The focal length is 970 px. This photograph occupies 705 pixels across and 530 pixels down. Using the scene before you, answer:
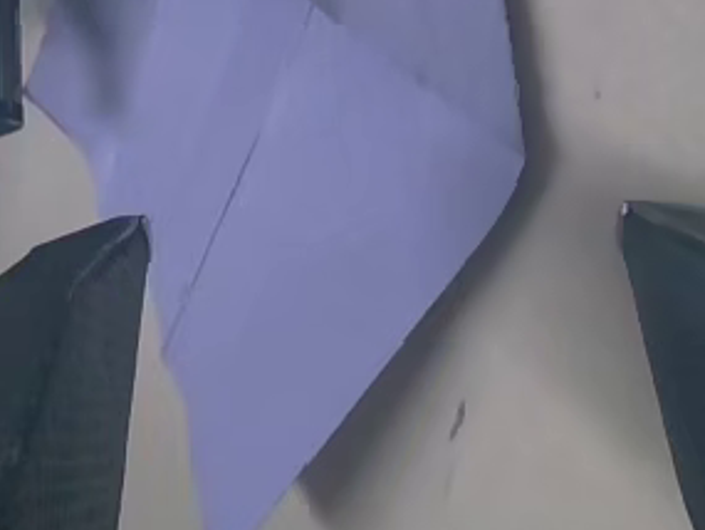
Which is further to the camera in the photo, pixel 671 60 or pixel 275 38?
pixel 275 38

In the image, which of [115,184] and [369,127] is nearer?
[369,127]

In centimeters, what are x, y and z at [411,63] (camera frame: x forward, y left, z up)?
(12.5, -0.8, 2.6)

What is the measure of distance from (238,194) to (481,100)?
6.0 centimetres

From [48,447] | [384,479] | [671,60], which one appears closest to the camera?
[48,447]

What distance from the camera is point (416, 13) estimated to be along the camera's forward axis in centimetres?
12.4

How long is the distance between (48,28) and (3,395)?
0.189 metres

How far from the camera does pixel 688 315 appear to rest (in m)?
0.082

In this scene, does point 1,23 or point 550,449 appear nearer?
point 550,449

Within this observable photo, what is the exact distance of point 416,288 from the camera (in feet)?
0.419

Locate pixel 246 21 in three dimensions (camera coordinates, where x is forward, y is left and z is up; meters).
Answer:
(0.162, 0.018, 0.042)

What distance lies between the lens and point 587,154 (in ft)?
0.360

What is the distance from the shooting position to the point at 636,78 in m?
0.105

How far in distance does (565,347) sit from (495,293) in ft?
0.037

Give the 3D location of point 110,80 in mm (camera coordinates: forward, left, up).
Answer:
(211, 54, 41)

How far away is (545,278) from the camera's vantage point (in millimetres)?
116

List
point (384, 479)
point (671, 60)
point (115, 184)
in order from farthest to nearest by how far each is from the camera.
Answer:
1. point (115, 184)
2. point (384, 479)
3. point (671, 60)

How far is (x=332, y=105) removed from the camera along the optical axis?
14.0cm

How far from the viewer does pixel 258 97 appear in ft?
0.522

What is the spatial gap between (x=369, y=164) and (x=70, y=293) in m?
0.065

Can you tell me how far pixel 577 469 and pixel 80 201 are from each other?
5.96 inches

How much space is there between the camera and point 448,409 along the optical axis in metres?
0.130

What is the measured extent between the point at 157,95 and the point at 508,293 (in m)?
0.100
